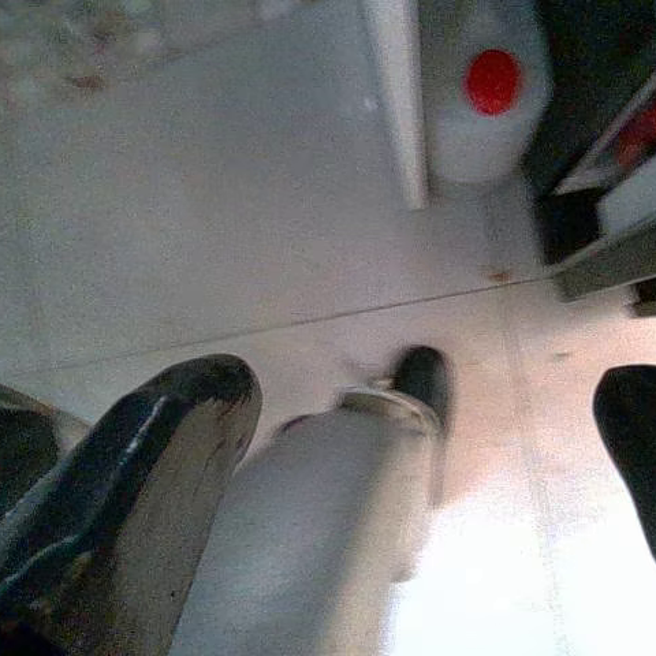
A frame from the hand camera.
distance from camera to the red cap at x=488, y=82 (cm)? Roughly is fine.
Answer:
40
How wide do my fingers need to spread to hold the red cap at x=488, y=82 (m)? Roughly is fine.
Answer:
0.04
